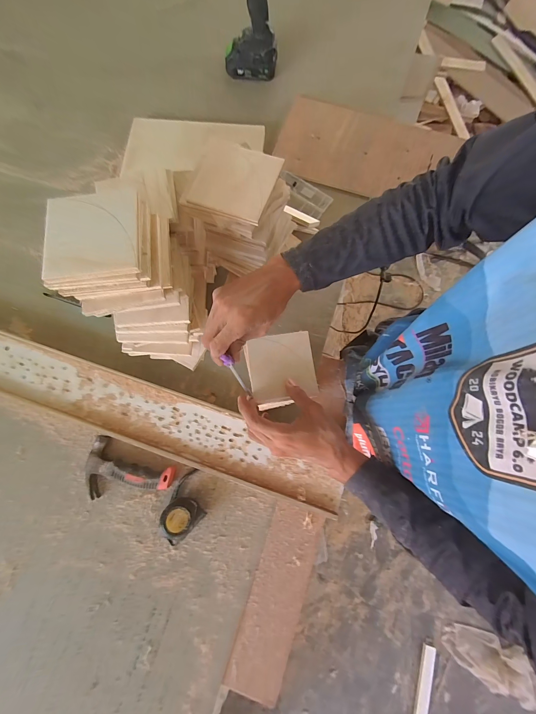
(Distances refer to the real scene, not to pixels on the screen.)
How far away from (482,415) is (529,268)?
0.425 feet

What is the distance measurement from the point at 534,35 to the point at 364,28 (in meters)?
1.15

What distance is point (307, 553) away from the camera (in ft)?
1.59

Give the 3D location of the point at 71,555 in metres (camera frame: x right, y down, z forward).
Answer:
(-0.336, 0.340, 0.485)

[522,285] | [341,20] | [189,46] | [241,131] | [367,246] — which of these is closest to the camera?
[522,285]

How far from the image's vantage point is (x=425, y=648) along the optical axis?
107.7 cm

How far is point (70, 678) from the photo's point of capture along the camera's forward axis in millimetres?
445

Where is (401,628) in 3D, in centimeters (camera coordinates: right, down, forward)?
(52.4, 106.2, 111.1)

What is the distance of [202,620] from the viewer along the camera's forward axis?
46.3 cm

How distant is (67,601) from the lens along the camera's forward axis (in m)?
0.47

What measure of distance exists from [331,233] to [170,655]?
674 millimetres

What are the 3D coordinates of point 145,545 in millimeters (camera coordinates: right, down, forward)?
(-212, 326, 491)

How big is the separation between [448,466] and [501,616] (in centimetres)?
15.7

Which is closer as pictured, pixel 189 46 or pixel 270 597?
pixel 270 597

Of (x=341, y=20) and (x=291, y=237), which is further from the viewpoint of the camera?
(x=341, y=20)

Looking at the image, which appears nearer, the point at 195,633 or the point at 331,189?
the point at 195,633

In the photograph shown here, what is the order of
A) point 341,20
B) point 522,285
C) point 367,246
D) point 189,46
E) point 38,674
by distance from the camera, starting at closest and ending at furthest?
point 522,285
point 367,246
point 38,674
point 341,20
point 189,46

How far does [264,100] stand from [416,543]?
0.94 m

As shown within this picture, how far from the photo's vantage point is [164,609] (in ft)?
1.53

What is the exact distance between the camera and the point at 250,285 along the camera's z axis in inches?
13.62

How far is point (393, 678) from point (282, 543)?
1.14 meters

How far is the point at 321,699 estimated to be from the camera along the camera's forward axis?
105.9 cm

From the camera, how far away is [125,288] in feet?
1.06
